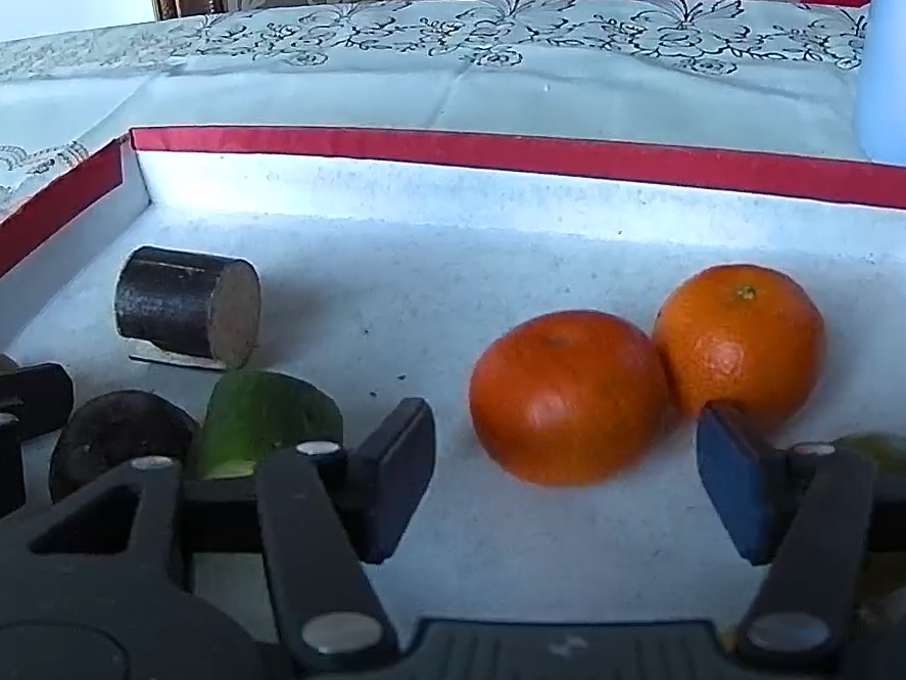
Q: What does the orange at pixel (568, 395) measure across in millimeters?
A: 44 mm.
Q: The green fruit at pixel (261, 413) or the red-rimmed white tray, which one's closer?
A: The green fruit.
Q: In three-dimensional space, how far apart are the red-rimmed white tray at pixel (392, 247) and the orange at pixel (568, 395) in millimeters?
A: 119 mm.
